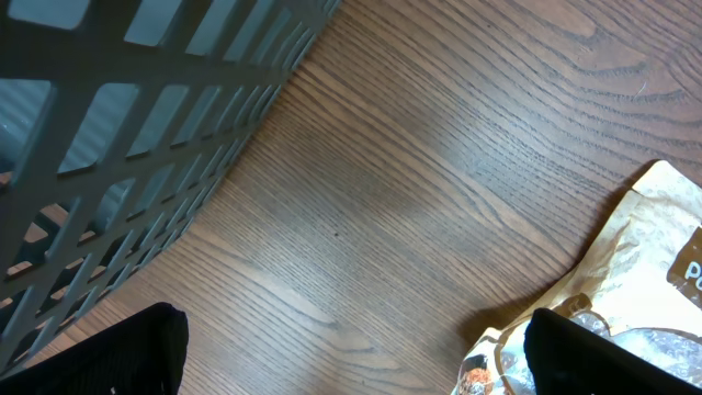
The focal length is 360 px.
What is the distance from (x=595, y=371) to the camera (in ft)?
0.229

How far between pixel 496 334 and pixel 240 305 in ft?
0.703

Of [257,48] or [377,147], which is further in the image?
[377,147]

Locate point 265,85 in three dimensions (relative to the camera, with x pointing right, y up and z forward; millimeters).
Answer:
(-46, 61, 190)

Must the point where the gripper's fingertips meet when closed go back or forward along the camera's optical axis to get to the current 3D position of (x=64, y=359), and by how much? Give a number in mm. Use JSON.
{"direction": "back", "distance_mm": 32}

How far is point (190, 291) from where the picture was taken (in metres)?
0.321

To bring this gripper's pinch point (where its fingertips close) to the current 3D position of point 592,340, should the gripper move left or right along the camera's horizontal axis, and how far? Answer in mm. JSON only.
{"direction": "right", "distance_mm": 51}

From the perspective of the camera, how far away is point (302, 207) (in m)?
0.286

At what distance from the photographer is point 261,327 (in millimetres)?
319

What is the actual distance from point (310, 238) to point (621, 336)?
23.2 cm

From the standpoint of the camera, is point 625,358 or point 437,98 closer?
point 625,358

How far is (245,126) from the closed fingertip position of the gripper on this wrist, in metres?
0.154

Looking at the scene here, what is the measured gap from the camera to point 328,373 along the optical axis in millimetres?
320

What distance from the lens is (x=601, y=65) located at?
0.755 ft

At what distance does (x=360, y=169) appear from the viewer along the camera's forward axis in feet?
0.889

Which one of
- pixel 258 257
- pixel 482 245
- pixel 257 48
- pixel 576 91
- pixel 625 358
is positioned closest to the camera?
pixel 625 358

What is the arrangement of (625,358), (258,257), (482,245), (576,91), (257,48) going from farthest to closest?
(258,257) → (482,245) → (576,91) → (257,48) → (625,358)

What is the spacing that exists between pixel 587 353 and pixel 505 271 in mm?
214

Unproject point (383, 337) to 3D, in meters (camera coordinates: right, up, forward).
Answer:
(0.027, -0.118, 0.303)

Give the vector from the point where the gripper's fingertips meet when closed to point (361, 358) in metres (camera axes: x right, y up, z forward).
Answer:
(0.009, -0.106, 0.216)

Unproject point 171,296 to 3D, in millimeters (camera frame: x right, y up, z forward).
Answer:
(-166, -90, 326)

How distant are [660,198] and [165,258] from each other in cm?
39.0

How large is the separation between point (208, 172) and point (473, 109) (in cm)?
17.9

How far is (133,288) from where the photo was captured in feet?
1.082

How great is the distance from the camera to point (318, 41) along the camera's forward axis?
0.253 meters

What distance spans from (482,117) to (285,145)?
14.5cm
